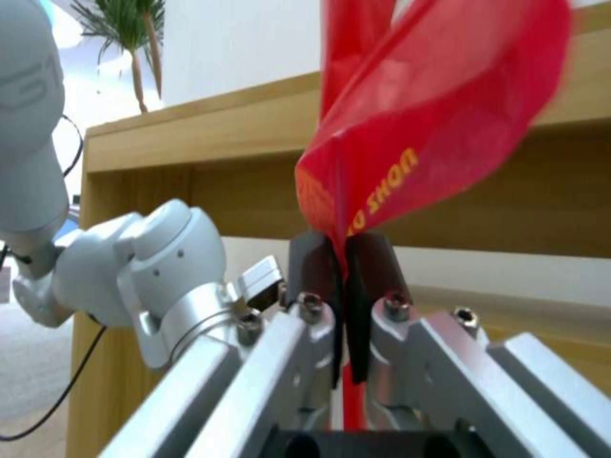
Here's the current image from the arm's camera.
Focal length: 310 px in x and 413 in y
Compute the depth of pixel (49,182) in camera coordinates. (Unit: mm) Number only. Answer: 387
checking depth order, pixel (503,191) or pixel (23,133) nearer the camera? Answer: pixel (23,133)
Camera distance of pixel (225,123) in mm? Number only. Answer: 590
